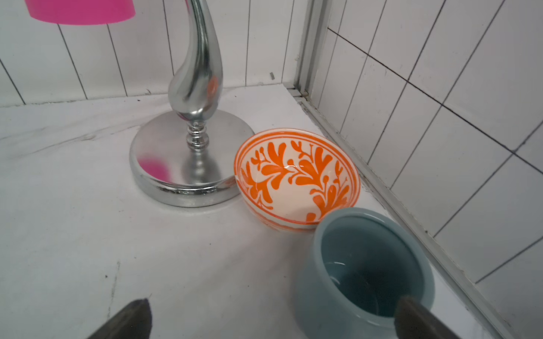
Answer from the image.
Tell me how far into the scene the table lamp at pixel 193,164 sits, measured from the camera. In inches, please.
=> 11.0 inches
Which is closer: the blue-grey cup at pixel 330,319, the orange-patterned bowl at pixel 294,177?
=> The blue-grey cup
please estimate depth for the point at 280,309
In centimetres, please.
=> 20.2 centimetres
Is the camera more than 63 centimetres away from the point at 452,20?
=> No
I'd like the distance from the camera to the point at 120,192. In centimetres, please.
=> 26.3 centimetres
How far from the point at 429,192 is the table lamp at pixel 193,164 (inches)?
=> 11.5 inches
